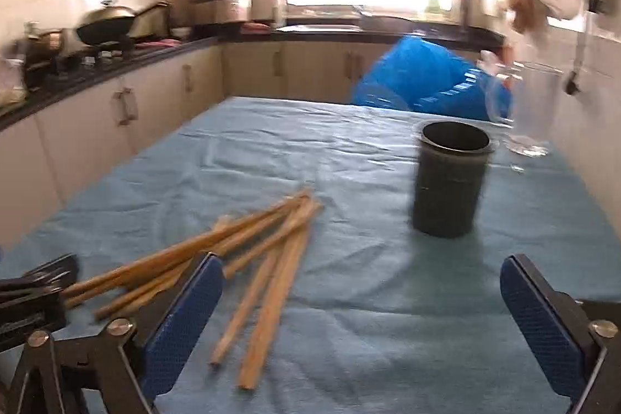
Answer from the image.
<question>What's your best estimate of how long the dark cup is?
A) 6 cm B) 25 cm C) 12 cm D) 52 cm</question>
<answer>C</answer>
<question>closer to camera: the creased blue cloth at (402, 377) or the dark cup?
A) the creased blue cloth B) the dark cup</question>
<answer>A</answer>
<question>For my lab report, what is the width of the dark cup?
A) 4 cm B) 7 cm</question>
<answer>B</answer>
